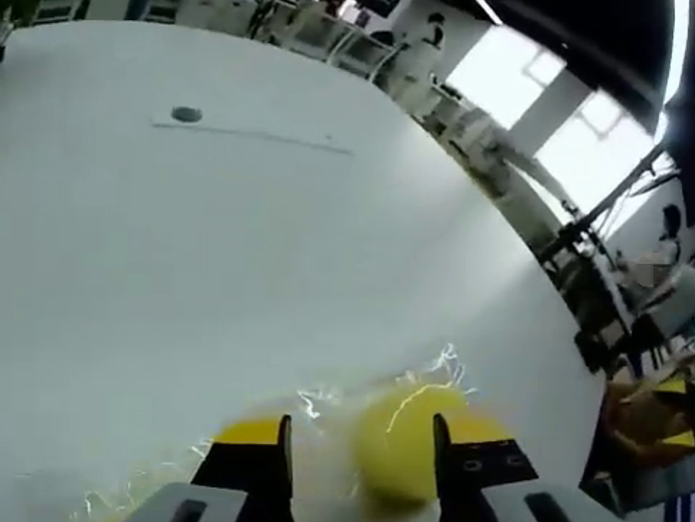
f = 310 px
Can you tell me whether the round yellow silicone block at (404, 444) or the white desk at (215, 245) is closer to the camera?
The round yellow silicone block

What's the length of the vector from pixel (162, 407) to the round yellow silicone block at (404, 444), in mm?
About 129 mm

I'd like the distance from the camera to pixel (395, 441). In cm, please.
About 13.7 cm

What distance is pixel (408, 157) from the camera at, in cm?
About 56.4 cm

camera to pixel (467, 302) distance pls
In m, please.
About 0.336 m

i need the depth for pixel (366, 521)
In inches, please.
About 5.1 in

